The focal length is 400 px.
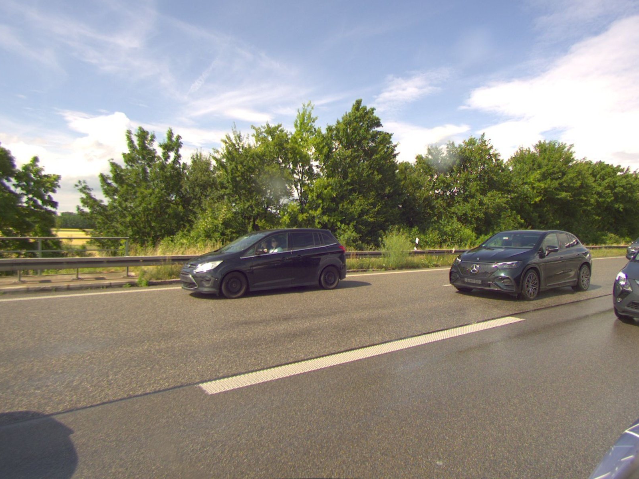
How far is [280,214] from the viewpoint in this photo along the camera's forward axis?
2041cm

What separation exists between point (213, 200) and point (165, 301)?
11.5m

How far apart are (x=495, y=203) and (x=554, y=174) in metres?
8.86

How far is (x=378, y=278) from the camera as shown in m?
13.3

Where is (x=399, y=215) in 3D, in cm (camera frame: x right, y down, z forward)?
(552, -160, 2746)

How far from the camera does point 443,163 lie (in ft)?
113

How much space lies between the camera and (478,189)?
3267 centimetres

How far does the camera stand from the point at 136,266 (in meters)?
13.3

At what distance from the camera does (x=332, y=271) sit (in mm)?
10696

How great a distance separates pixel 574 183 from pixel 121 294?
36656mm

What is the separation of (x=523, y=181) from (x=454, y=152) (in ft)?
24.3

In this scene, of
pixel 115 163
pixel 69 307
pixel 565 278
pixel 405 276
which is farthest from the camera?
pixel 115 163

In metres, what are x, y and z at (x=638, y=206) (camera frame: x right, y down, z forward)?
(35.40, -3.53, 44.02)

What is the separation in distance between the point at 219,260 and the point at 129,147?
13919 millimetres

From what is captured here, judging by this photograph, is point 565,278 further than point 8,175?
No

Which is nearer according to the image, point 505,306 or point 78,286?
point 505,306

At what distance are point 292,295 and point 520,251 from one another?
18.1ft

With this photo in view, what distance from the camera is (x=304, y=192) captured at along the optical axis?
69.2 feet

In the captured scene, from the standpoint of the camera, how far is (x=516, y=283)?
29.6ft

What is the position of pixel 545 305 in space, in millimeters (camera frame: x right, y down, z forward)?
(4812, 1342, 8458)

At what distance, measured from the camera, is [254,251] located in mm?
9426

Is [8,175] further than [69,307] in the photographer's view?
Yes

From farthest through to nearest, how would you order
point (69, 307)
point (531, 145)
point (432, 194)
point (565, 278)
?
point (531, 145) > point (432, 194) > point (565, 278) > point (69, 307)
